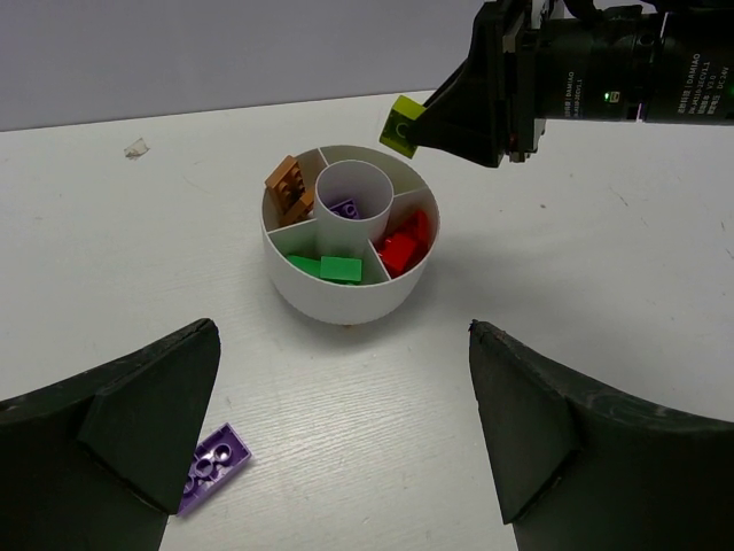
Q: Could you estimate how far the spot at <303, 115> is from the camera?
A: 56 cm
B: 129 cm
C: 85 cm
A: A
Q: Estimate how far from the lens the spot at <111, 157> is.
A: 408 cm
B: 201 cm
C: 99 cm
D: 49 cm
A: D
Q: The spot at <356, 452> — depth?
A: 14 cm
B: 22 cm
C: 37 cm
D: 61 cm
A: C
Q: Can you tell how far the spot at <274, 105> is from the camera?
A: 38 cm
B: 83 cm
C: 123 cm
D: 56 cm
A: D
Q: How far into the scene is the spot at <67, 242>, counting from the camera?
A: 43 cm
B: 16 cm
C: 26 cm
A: A
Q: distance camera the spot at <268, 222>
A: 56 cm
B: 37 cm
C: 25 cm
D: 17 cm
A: B
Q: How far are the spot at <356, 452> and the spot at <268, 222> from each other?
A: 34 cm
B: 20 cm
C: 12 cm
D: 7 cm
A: B
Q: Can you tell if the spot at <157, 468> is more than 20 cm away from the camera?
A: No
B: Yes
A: A
